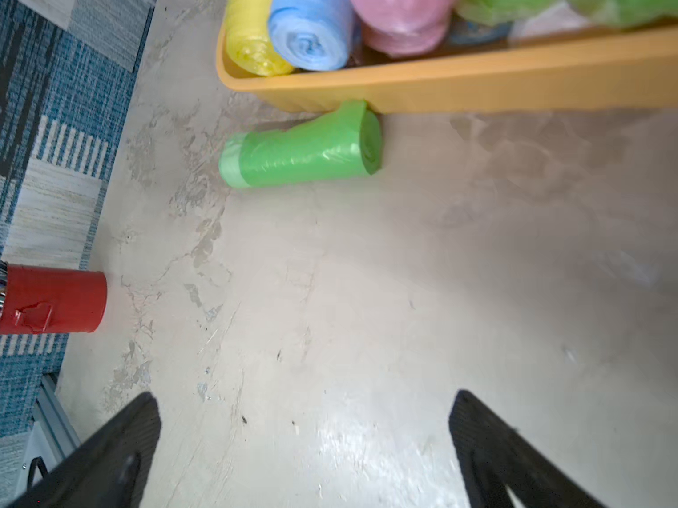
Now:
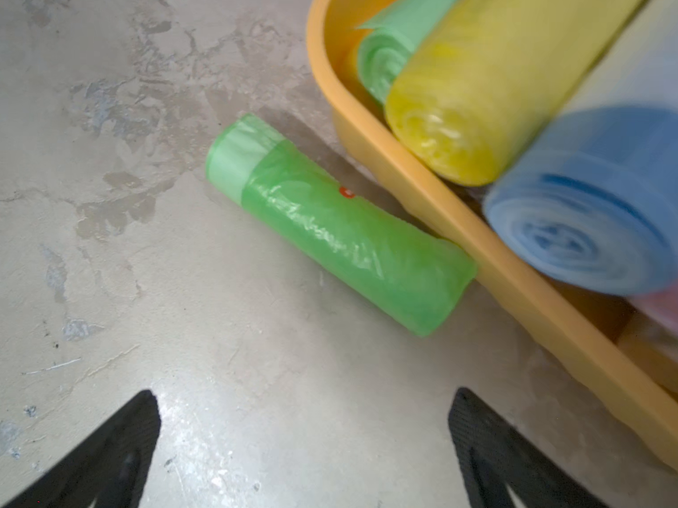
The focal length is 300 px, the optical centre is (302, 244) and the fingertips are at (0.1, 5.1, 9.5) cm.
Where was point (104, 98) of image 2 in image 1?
[182, 194]
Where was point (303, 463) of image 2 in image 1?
[350, 308]
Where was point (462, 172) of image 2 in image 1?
[286, 60]
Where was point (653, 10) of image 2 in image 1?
out of view
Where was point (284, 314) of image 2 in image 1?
[303, 229]
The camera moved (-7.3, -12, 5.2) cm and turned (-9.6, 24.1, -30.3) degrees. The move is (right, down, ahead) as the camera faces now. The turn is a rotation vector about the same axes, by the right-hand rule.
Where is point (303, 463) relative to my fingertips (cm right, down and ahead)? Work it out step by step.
Same point in image 1: (350, 308)
Lens distortion: small
With the camera's turn undone = (350, 308) rotated by (9.6, -24.1, 30.3) degrees = (201, 242)
Parallax in y = 242 - 463 = -221 px
Pixels from centre = 242 - 244 = -2 px
Depth = (focal length * move down - pixels from centre * move ahead) / parallax = (300 * (-12) - (-2) * 5.2) / (-221) = (-3600 - (-10.4)) / (-221) = -3589.6 / (-221) = 16.2 cm
Right of the camera: about 0.1 cm
Down from the camera: about 11.1 cm
Offset = (right, down, depth) - fingertips = (0.1, 11.1, 16.2) - (0.1, 5.1, 9.5) = (0.0, 6.0, 6.7) cm
Would closing now pinch that exact spot? no
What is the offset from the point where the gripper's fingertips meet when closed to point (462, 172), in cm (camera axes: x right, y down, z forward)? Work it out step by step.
Same point in image 1: (286, 60)
Lens distortion: small
With the camera's turn undone = (286, 60) rotated by (9.6, -24.1, 30.3) degrees = (278, -41)
Parallax in y = -41 - 172 = -213 px
Pixels from centre = -41 - 244 = -285 px
Depth = (focal length * move down - pixels from centre * move ahead) / parallax = (300 * (-12) - (-285) * 5.2) / (-213) = (-3600 - (-1482)) / (-213) = -2118 / (-213) = 9.9 cm
Right of the camera: about 5.3 cm
Down from the camera: about -2.2 cm
Offset = (right, down, depth) - fingertips = (5.3, -2.2, 9.9) - (0.1, 5.1, 9.5) = (5.2, -7.3, 0.4) cm
Would closing now pinch that exact spot? no
